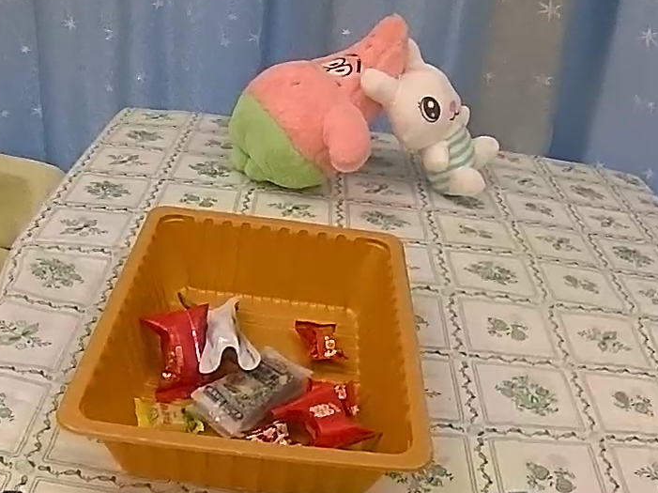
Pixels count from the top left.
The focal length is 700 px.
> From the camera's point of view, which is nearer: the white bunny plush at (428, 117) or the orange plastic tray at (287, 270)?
The orange plastic tray, I think.
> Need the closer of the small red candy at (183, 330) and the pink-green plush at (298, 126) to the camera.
The small red candy is nearer the lens.
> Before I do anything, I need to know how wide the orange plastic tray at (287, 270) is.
Around 21.3 cm, I'd say.
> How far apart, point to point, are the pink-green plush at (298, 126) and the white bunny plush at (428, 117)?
Just about 15.4 cm.
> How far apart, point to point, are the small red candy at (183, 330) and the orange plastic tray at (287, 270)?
Around 13.5 cm.
